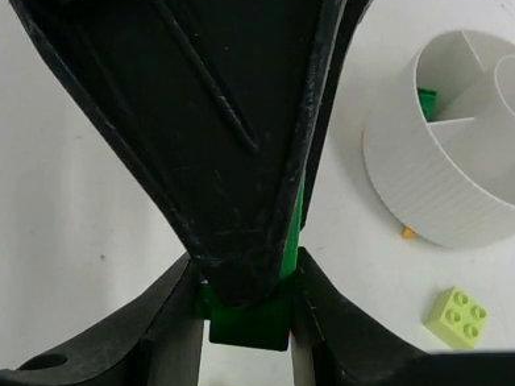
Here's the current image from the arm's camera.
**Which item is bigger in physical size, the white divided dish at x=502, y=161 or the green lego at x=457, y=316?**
The white divided dish

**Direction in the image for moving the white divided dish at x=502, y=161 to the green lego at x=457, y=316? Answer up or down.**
Down

